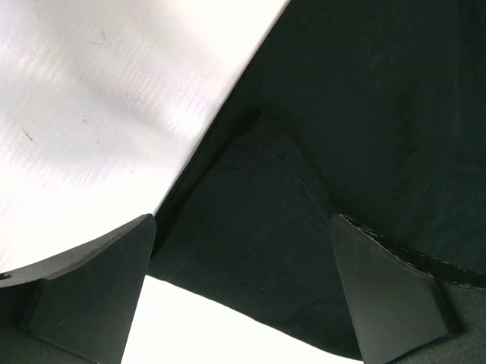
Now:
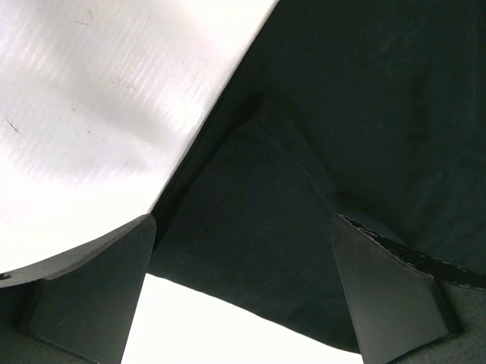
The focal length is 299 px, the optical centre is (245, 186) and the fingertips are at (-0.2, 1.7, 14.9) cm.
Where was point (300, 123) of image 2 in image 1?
[294, 135]
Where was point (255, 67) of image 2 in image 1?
[253, 84]
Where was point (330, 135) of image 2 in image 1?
[323, 146]
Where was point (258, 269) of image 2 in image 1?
[255, 274]
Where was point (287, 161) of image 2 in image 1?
[282, 170]
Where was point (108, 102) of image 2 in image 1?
[117, 115]
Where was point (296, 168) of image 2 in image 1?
[291, 176]
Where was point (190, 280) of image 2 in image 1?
[189, 283]
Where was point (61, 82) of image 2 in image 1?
[74, 96]
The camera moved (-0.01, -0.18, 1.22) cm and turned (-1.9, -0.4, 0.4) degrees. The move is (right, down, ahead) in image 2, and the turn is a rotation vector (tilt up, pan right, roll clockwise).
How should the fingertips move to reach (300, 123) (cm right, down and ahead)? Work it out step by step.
Same point in image 1: (294, 135)
Lens distortion: small
Corrected for the turn = (294, 135) rotated by (1.9, 0.4, -0.4) degrees = (296, 124)
Parallax in x = 296 - 300 = -4 px, too small to triangulate
Estimated depth ≈ 19.8 cm
Right of the camera = (x - centre x) * depth / focal length = (300 - 245) * 19.8 / 299 = 3.6 cm
Down from the camera = (y - centre y) * depth / focal length = (123 - 186) * 19.8 / 299 = -4.2 cm
Offset = (right, down, depth) - fingertips = (3.6, -4.2, 19.8) - (-0.2, 1.7, 14.9) = (3.8, -5.9, 4.9) cm
Would the fingertips close on that exact spot? no
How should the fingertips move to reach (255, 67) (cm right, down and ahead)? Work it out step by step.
Same point in image 1: (253, 84)
Lens distortion: small
Corrected for the turn = (253, 84) rotated by (1.9, 0.4, -0.4) degrees = (254, 73)
Parallax in y = 73 - 67 = 6 px, too small to triangulate
Estimated depth ≈ 17.6 cm
Right of the camera = (x - centre x) * depth / focal length = (255 - 245) * 17.6 / 299 = 0.6 cm
Down from the camera = (y - centre y) * depth / focal length = (67 - 186) * 17.6 / 299 = -7.0 cm
Offset = (right, down, depth) - fingertips = (0.6, -7.0, 17.6) - (-0.2, 1.7, 14.9) = (0.8, -8.7, 2.7) cm
Would the fingertips close on that exact spot? no
